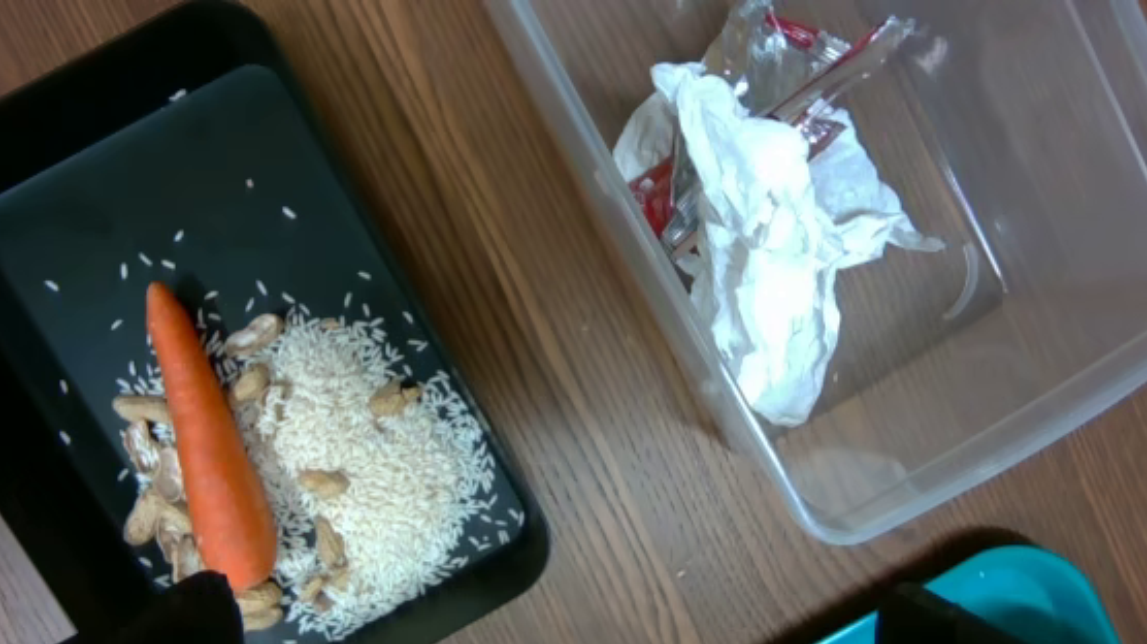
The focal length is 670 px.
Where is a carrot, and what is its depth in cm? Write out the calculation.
Position in the image: (234, 527)
Edges: (160, 283), (251, 585)
Size in the image = sqrt((251 - 160)^2 + (585 - 283)^2) = 315 px
True size ≈ 13.6 cm
Depth = focal length * true size / size in the image = 670 * 13.6 / 315 = 28.9 cm
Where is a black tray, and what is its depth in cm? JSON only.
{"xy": [54, 186], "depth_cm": 29.1}
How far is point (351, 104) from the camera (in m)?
0.300
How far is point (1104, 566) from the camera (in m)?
0.342
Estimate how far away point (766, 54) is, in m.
0.289
